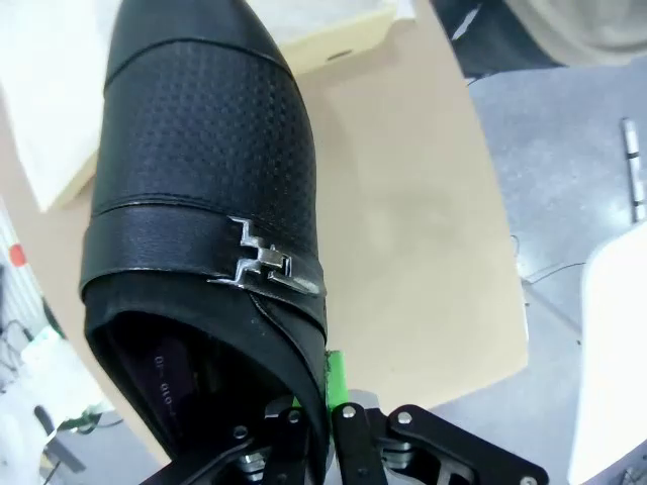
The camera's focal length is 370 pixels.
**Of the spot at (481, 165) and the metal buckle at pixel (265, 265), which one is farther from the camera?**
the spot at (481, 165)

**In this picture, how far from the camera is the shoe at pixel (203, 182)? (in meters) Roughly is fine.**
Estimated at 0.10 m.

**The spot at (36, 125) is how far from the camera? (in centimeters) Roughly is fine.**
31 cm.

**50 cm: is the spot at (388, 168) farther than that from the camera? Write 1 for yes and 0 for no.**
0

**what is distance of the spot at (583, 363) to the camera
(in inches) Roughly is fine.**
17 in.

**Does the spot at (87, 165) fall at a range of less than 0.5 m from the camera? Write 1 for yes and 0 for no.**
1

